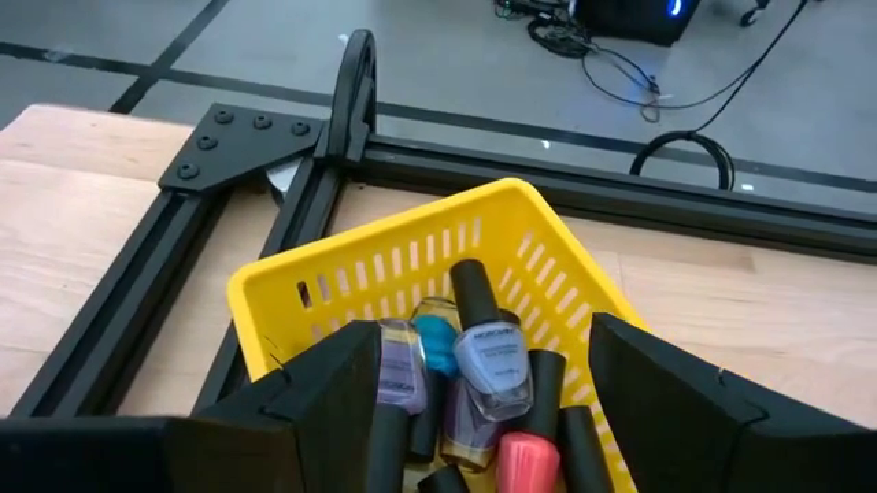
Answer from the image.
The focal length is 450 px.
Must the end effector translate rightward to align with the small yellow bin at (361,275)? (Y/N) N
Robot self-check: advance 2.8 centimeters in gripper direction; still short of the cap at (473,293)? (Y/N) Y
Tool tip moves 2 centimeters along its heading. Still short of the small yellow bin afterwards? (Y/N) Y
